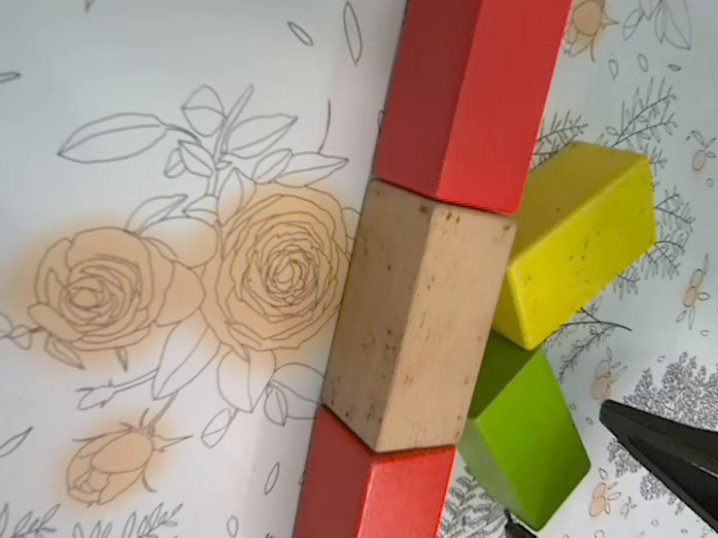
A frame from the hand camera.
The tan block at x=419, y=318 is how far from the camera? Give it in cm. Answer in a sentence.
=> Relative to the camera, the tan block at x=419, y=318 sits at a depth of 15.6 centimeters.
Okay, and how long is the tan block at x=419, y=318? Give it in cm. Answer in a sentence.
=> The object referred to as the tan block at x=419, y=318 is roughly 5.9 centimeters long.
Teleop here, how wide is the tan block at x=419, y=318 so I can set the jaws? Give it in cm. Answer in a sentence.
=> A grasp on the tan block at x=419, y=318 requires a jaw opening of about 3.8 centimeters.
please estimate depth for the red block at x=474, y=63
Give it in cm. Answer in a sentence.
=> In camera coordinates, the red block at x=474, y=63 has a depth of 14.6 centimeters.
The red block at x=474, y=63 is how far from the tan block at x=419, y=318? Give it in cm. Answer in a sentence.
=> distance from the tan block at x=419, y=318 to the red block at x=474, y=63 is roughly 5.6 centimeters
